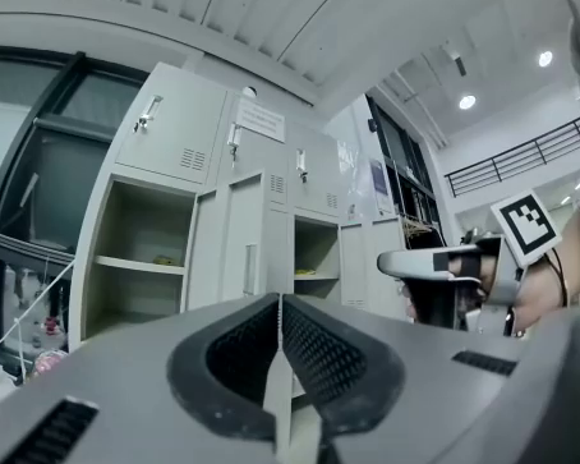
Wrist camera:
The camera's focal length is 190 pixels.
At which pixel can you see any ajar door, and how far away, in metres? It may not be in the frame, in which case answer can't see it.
<248, 260>, 0.359 meters

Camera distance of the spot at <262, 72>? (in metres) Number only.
1.271

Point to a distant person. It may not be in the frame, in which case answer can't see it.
can't see it

